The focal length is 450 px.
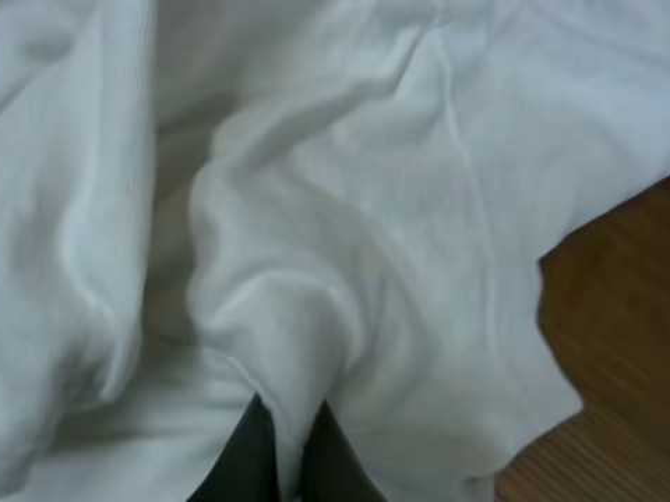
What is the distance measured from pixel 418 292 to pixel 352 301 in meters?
0.023

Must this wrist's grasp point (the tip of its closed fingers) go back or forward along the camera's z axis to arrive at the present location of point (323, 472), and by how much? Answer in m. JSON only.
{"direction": "back", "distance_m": 0.033}

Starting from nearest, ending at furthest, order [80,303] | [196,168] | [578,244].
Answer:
[80,303]
[196,168]
[578,244]

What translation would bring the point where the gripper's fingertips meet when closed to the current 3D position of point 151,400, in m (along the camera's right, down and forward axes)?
(-0.044, 0.010, 0.033)

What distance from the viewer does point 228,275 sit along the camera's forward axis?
0.137 metres

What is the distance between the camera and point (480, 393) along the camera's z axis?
147mm

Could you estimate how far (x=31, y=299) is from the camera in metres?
0.124

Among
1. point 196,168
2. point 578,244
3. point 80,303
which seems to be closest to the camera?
point 80,303

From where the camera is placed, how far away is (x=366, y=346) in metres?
0.141

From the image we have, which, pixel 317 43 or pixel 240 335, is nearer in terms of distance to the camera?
pixel 240 335

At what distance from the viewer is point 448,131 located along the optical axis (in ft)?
0.555

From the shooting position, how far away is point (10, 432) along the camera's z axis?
0.113 m

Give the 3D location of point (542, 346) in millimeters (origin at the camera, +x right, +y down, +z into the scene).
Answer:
(69, 32, 157)

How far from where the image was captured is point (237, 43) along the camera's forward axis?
16.0 centimetres

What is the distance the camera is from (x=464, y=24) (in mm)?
179

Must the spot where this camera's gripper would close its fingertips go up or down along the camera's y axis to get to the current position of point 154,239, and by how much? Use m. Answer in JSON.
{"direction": "up", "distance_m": 0.038}

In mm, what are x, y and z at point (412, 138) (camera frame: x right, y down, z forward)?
(27, -40, 166)

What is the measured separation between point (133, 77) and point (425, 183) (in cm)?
10.2

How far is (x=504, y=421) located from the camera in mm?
147

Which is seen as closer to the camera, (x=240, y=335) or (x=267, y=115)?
(x=240, y=335)

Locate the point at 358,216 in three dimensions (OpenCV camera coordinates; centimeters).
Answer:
(0.7, -1.2, 15.4)

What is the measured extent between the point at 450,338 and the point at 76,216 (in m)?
0.124

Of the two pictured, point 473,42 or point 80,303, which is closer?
point 80,303

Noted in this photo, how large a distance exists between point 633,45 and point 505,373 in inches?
5.62

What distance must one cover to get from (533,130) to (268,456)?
0.157 m

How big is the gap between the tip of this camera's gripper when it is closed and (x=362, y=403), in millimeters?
48

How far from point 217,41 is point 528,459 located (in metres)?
0.175
